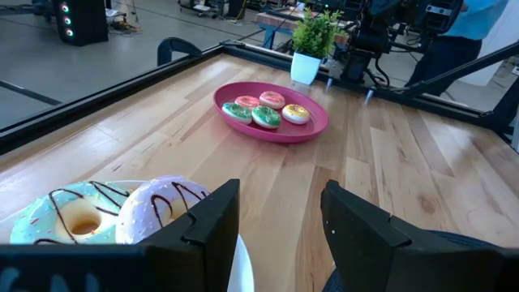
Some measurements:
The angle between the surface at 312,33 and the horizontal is 67°.
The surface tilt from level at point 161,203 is 33°.
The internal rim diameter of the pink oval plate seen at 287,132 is 18.9 cm.
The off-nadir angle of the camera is 58°.
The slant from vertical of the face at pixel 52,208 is 79°.
